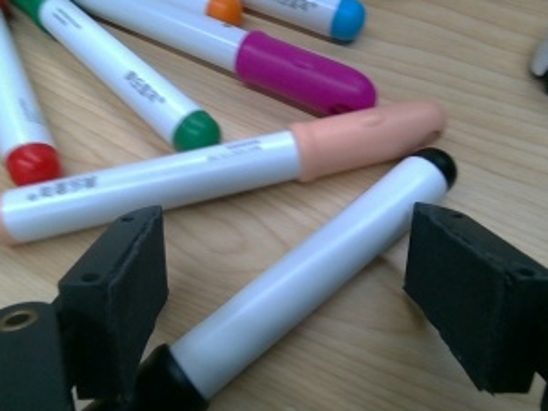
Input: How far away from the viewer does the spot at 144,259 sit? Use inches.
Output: Around 2.9 in.
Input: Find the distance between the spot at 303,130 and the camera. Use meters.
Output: Somewhere near 0.112 m.
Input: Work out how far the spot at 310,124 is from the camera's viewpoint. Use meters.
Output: That's 0.113 m.
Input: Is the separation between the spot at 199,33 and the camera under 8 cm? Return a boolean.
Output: False
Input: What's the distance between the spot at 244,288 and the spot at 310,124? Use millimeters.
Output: Just about 50 mm.
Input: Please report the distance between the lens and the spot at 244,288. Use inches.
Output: The camera is 3.8 in from the spot at 244,288.
